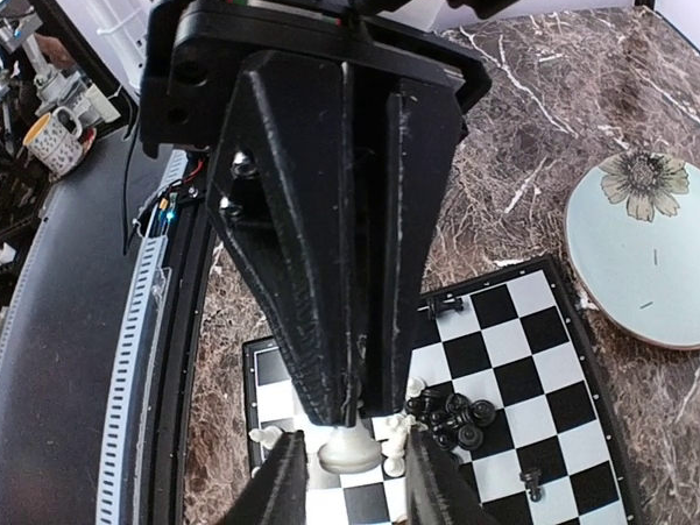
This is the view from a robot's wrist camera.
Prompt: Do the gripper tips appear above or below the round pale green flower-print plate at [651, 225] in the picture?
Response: below

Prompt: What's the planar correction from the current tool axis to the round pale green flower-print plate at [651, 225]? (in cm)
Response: 26.7 to the right; 2.2 down

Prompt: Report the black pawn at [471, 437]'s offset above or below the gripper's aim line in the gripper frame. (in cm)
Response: 13.1 down

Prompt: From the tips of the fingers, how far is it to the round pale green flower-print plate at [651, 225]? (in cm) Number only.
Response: 34.2

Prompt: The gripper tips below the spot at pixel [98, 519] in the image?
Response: no

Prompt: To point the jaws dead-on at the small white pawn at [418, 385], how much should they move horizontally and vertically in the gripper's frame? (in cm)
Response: 4.5 to the right; 12.1 down

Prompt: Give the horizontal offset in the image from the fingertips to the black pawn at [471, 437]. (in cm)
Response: 7.7 to the right

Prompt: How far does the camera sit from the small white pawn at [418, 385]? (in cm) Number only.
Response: 27.4

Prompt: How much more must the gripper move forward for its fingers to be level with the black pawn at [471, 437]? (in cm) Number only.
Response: 9.9

